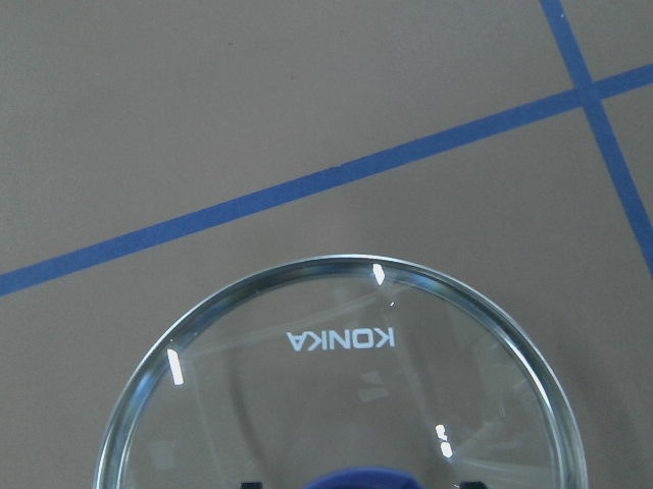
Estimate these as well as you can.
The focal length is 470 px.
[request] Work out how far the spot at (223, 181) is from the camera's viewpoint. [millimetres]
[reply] ~237 mm
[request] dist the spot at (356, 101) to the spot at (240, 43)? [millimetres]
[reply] ~67 mm
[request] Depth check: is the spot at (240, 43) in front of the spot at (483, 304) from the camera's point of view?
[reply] no
